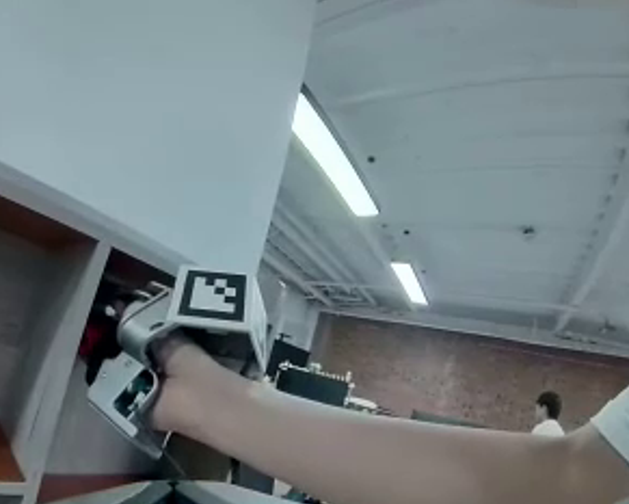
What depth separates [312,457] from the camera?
0.211 m

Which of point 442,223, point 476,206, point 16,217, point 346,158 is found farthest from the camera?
point 442,223

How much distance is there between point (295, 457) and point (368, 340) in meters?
5.890

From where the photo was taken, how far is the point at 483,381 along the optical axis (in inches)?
189.52

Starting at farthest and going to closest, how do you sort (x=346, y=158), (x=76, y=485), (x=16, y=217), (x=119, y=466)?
(x=346, y=158) > (x=119, y=466) > (x=76, y=485) > (x=16, y=217)

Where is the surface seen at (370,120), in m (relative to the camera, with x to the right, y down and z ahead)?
(0.408, -0.890, 2.339)

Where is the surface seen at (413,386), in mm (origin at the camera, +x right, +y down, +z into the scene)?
(1677, 2033, 5168)

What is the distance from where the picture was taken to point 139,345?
8.06 inches

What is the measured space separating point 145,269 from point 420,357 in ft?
18.540

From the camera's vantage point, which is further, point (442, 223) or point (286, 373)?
point (442, 223)

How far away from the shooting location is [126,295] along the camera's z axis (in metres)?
0.246

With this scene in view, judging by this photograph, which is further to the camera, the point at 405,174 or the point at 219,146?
the point at 405,174

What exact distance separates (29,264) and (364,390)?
5795mm

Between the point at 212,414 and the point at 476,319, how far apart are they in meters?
5.674

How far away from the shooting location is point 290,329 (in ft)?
17.978

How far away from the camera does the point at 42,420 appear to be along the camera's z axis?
15.8cm

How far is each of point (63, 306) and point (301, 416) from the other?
0.209 metres

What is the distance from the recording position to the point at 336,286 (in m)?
5.432

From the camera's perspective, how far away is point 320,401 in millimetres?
2457

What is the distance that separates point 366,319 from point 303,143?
4.609 m

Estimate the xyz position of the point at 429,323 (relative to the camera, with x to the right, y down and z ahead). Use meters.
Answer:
(1.881, 1.083, 5.465)

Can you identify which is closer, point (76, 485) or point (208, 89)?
point (76, 485)

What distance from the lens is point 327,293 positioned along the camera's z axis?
19.093 ft
